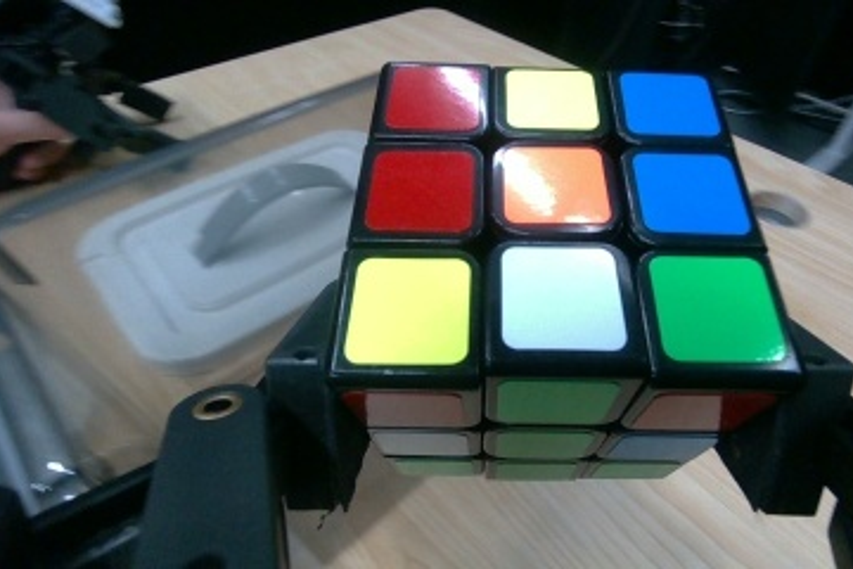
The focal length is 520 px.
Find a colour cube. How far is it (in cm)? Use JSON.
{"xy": [562, 340], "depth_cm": 5.8}
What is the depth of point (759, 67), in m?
1.822
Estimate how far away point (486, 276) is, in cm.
6.2
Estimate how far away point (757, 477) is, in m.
0.069
